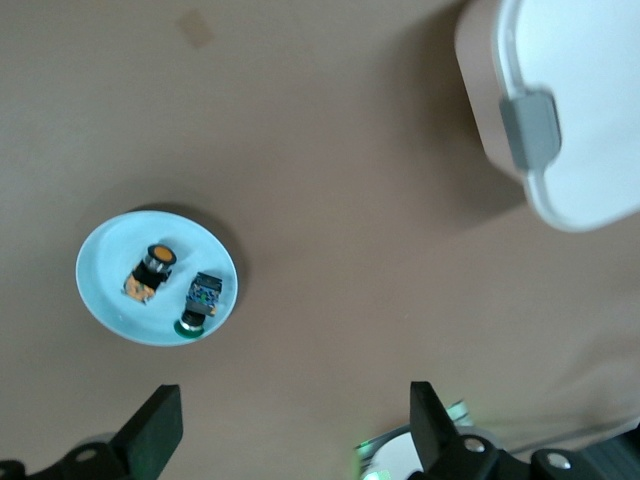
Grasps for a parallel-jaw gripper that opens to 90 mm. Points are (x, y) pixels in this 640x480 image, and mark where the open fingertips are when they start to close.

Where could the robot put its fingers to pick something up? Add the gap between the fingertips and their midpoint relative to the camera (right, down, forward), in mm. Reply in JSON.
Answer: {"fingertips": [[180, 286], [238, 310]], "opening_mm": 80, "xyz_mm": [-145, 70, 496]}

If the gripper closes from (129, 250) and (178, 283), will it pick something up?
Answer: Yes

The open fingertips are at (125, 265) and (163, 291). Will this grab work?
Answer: Yes

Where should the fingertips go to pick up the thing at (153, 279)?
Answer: [[131, 256], [175, 281]]

